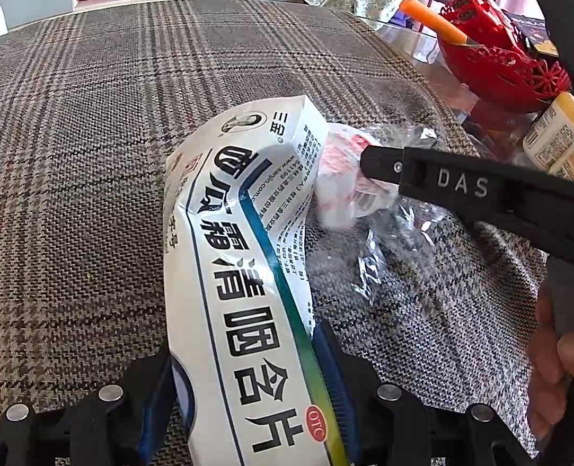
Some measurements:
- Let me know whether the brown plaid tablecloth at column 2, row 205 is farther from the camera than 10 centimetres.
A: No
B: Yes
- B
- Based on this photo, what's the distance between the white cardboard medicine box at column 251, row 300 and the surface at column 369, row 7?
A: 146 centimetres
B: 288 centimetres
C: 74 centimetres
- A
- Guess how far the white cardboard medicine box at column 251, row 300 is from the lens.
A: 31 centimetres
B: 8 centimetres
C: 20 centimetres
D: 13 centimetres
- B
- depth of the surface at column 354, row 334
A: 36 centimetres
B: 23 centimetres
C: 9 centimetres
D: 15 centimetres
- D
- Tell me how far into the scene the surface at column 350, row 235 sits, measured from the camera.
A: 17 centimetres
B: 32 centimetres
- A
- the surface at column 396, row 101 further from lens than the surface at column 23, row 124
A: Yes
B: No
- A
